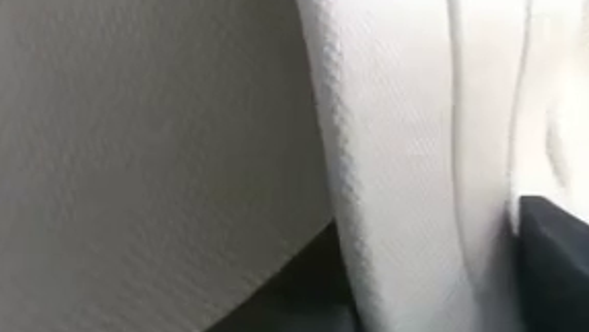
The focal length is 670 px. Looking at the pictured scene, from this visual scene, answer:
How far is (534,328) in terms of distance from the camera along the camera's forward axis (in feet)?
0.30

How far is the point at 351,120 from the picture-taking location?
0.08 metres

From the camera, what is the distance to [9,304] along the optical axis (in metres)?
0.14

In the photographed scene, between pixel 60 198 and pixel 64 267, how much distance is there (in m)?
0.01

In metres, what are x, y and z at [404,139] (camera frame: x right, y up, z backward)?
(0.014, 0.003, -0.085)

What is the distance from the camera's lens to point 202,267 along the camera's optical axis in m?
0.13

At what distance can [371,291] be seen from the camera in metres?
0.08

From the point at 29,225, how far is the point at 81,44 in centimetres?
3.7

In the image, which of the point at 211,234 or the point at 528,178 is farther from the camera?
the point at 211,234

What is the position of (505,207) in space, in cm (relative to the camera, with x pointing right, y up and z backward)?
(3.1, -0.6, -9.7)

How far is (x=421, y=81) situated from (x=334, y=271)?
0.03m

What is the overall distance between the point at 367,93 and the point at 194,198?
0.06 metres

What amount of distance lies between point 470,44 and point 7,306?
0.329ft

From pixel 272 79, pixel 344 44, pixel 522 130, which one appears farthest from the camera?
pixel 272 79

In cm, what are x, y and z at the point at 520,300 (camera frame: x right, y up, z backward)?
(3.4, -2.0, -9.7)

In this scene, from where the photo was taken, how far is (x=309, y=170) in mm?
123

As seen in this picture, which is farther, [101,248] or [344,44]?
[101,248]

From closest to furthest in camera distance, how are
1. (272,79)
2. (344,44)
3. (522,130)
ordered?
(344,44) → (522,130) → (272,79)

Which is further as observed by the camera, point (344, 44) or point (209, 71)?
point (209, 71)

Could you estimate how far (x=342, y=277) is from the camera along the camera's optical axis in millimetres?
79

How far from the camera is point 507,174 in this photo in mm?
98

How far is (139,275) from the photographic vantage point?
13.5 centimetres
